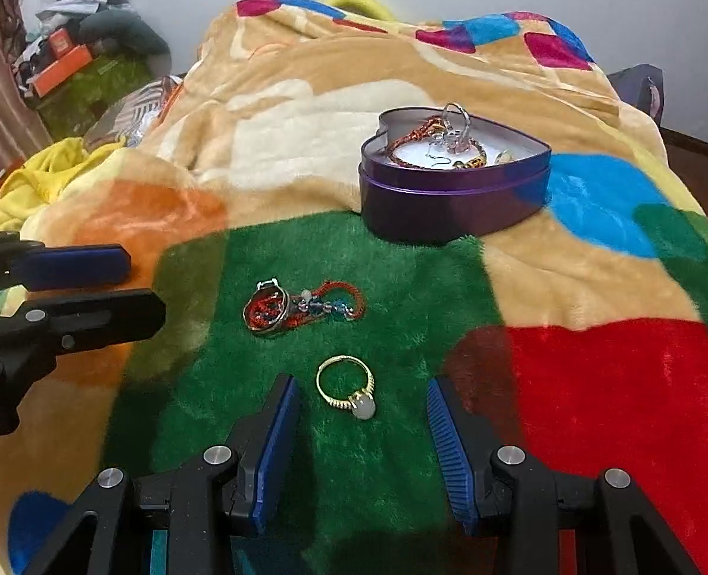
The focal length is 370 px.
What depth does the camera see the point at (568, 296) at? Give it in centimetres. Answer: 12.9 cm
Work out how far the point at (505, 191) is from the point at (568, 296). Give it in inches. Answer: 2.1 in
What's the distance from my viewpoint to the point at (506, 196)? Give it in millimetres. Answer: 152 mm
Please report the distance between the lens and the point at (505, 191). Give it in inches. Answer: 5.9 in
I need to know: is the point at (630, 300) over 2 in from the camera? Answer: yes
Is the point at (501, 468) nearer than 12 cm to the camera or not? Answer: yes
